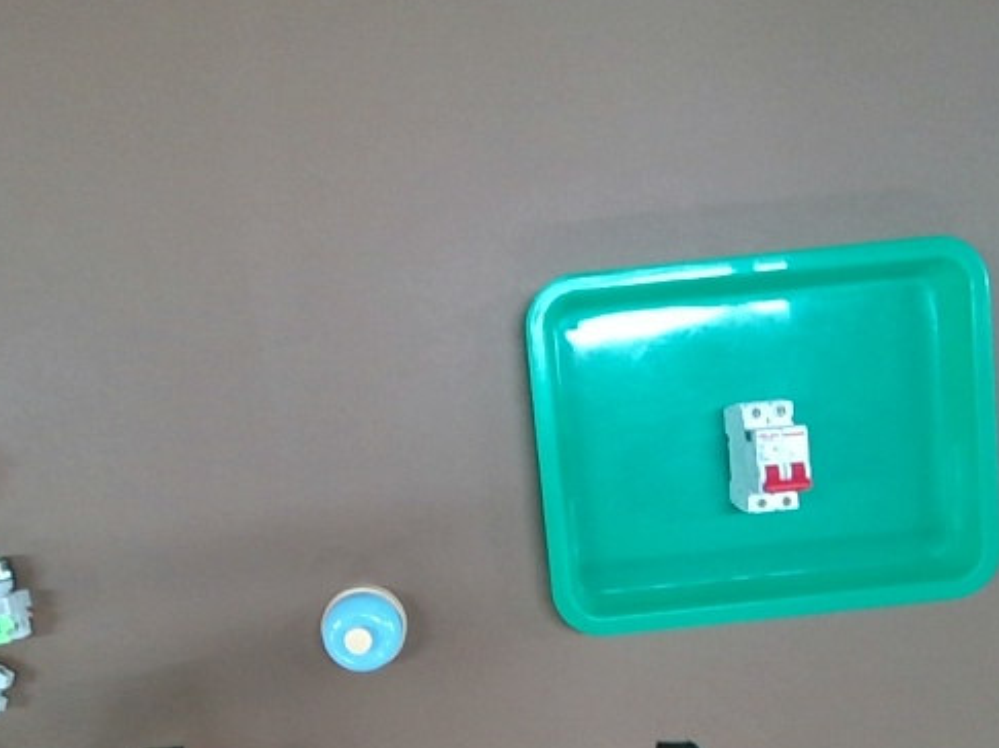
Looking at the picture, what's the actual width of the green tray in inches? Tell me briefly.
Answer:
Approximately 13.1 inches.
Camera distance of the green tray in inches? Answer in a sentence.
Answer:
Its depth is about 23.4 inches.
